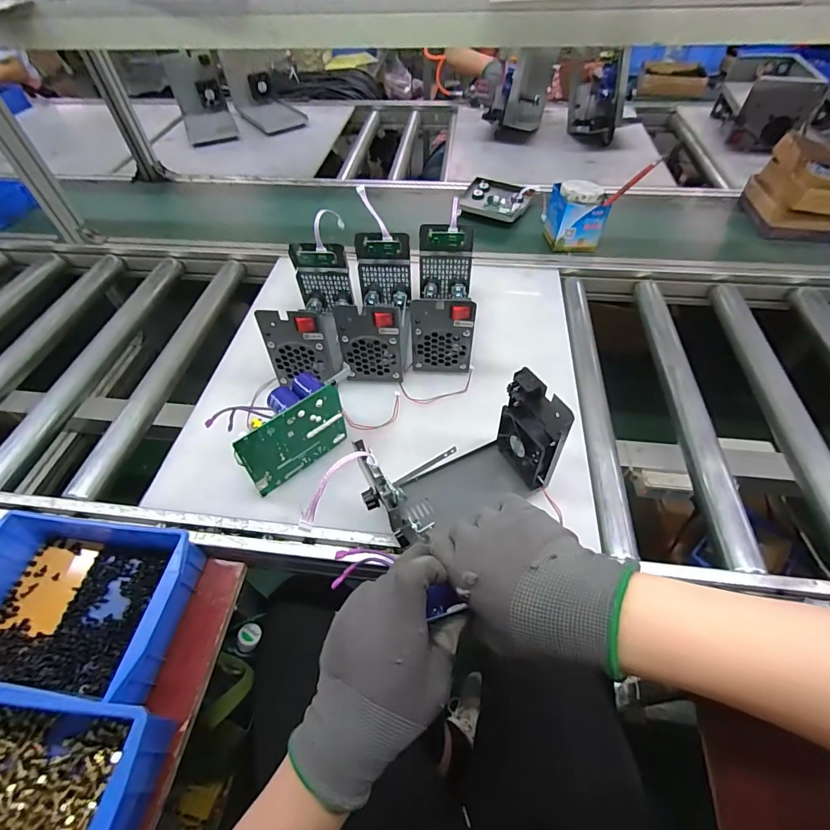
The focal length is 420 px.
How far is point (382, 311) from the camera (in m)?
0.64
